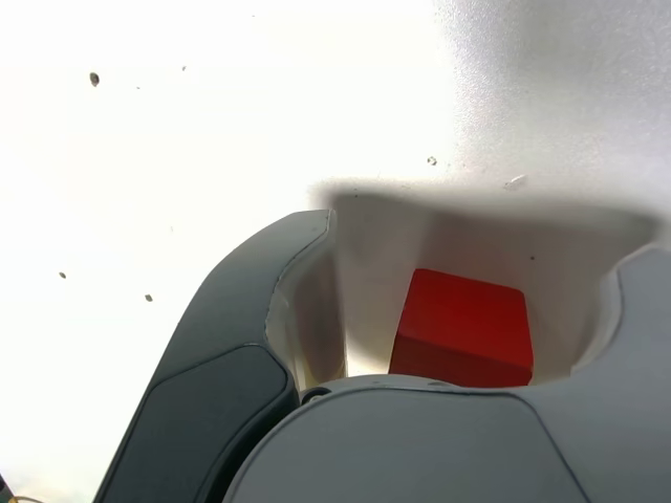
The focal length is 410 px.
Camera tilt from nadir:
35 deg
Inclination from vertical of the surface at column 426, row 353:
84 deg
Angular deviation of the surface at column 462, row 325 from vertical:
3 deg
